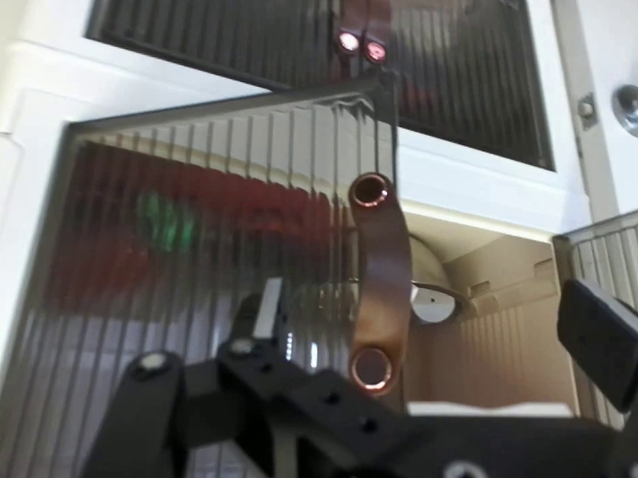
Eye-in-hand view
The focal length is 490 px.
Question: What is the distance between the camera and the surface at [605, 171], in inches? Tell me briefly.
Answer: The estimated depth of the surface at [605, 171] from the camera is 30.3 inches.

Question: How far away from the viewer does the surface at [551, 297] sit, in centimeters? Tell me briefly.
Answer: In this image, the depth of the surface at [551, 297] is roughly 46.5 centimeters.

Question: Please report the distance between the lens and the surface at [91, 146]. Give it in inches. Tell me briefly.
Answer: Along the camera's viewing axis, the surface at [91, 146] is 11.9 inches out.

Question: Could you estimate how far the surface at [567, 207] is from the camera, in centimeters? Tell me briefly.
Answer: The distance from the camera to the surface at [567, 207] is 43.9 centimeters.

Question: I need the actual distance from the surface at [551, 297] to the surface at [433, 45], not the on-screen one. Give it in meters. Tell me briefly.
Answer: Measured point to point, the surface at [551, 297] and the surface at [433, 45] are 0.260 meters apart.

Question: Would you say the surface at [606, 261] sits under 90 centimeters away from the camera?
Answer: yes

